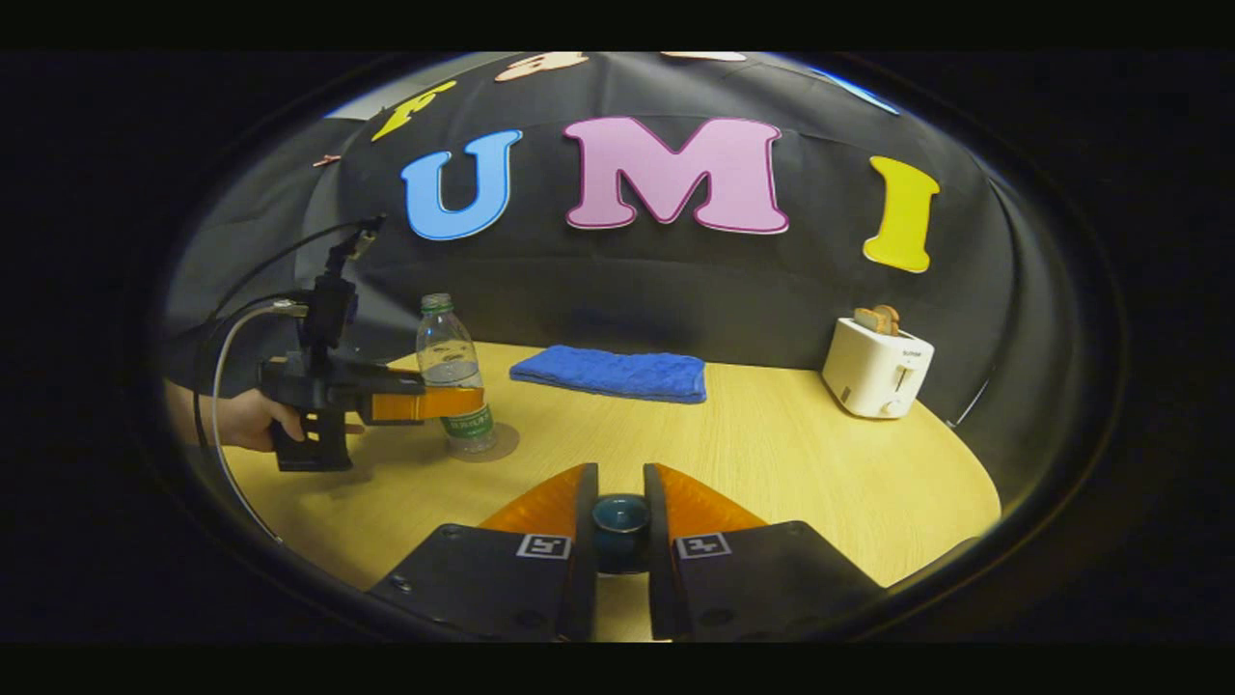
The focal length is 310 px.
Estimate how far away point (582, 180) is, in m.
0.48
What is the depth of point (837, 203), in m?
0.38
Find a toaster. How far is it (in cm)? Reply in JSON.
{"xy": [876, 367], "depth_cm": 34.4}
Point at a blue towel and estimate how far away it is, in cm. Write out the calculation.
Position in the image: (612, 374)
Opposite edges: (514, 365), (704, 381)
Apparent size = √((704 − 514)² + (381 − 365)²) = 191 px
Actual size ≈ 35.0 cm
Distance = focal length × actual size ÷ apparent size = 310 × 35.0 ÷ 191 = 56.8 cm
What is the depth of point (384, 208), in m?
0.57
